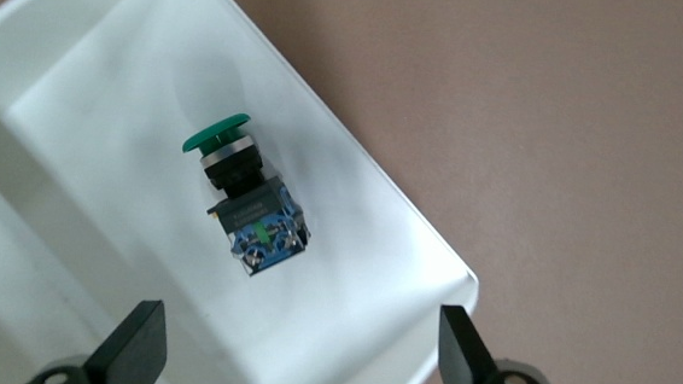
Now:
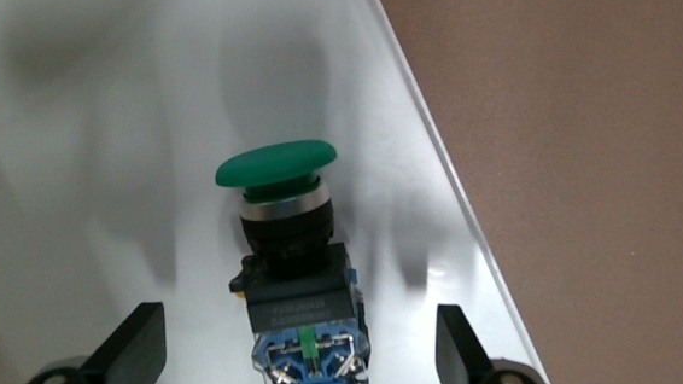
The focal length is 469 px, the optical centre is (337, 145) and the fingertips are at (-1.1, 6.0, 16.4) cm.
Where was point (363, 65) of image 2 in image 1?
[258, 65]
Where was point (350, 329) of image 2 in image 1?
[282, 216]
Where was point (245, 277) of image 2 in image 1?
[218, 204]
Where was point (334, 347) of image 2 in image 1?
[278, 231]
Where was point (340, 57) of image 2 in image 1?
[244, 64]
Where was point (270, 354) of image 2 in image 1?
[242, 246]
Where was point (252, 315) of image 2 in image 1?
[223, 224]
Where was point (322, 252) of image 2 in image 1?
[256, 176]
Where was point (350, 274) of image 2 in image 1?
[277, 185]
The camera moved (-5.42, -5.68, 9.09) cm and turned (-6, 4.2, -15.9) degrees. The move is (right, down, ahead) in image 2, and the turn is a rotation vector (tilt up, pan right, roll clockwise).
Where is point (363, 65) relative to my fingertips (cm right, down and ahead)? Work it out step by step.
Same point in image 1: (258, 65)
Lens distortion: small
Without the rotation = (258, 65) rotated by (6, -4.2, 15.9) degrees = (253, -12)
Disparity in x = 253 - 363 = -110 px
Pixels from centre = 253 - 337 = -84 px
Depth = (focal length * move right - pixels from centre * move ahead) / disparity = (469 * (-5.42) - (-84) * 9.09) / (-110) = (-2541.98 - (-763.56)) / (-110) = -1778.42 / (-110) = 16.2 cm
Right of the camera = (x - centre x) * depth / focal length = (363 - 337) * 16.2 / 469 = 0.9 cm
Down from the camera = (y - centre y) * depth / focal length = (65 - 145) * 16.2 / 469 = -2.8 cm
Offset = (right, down, depth) - fingertips = (0.9, -2.8, 16.2) - (-1.1, 6.0, 16.4) = (2.0, -8.8, -0.2) cm
Between the fingers? no
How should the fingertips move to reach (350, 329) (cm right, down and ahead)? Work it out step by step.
Same point in image 1: (282, 216)
Lens distortion: small
Without the rotation = (282, 216) rotated by (6, -4.2, 15.9) degrees = (237, 145)
Disparity in y = 145 - 329 = -184 px
Pixels from centre = 145 - 145 = 0 px
Depth = (focal length * move down - pixels from centre * move ahead) / disparity = (469 * (-5.68) - 0 * 9.09) / (-184) = (-2663.92 - 0) / (-184) = -2663.92 / (-184) = 14.5 cm
Right of the camera = (x - centre x) * depth / focal length = (350 - 337) * 14.5 / 469 = 0.4 cm
Down from the camera = (y - centre y) * depth / focal length = (329 - 145) * 14.5 / 469 = 5.7 cm
Offset = (right, down, depth) - fingertips = (0.4, 5.7, 14.5) - (-1.1, 6.0, 16.4) = (1.5, -0.3, -1.9) cm
Between the fingers? yes
